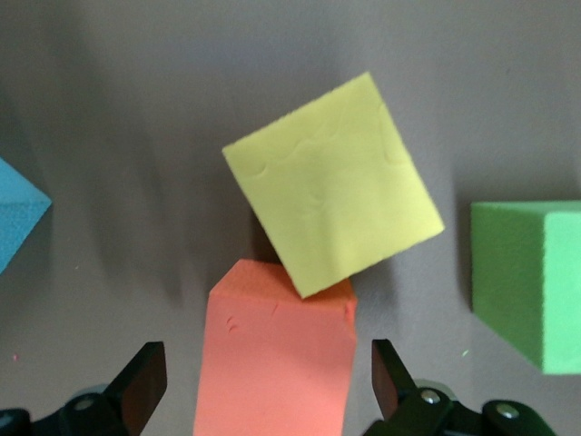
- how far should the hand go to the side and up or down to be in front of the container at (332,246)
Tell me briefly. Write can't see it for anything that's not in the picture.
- can't see it
- How far does the loose orange cube at (275,359) sit to either side of the jaws? Tell me briefly. Write can't see it for anything that's not in the picture.
- Looks like 0.4 cm right.
- Find the tilted yellow cube. Give the pixel, then the depth in cm. Write can't see it for anything that's not in the picture.
- (332,185), 12.5 cm
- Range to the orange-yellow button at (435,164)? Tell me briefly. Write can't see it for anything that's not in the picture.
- can't see it
